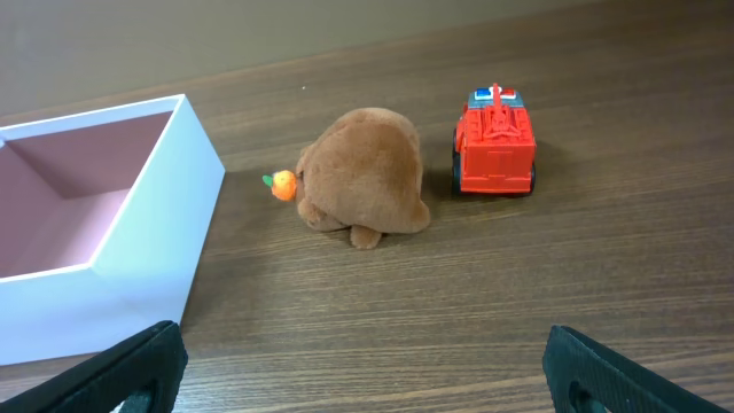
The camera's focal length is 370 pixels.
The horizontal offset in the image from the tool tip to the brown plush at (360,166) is 0.3 centimetres to the left.
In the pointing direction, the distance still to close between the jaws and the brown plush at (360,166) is 16.5 centimetres.
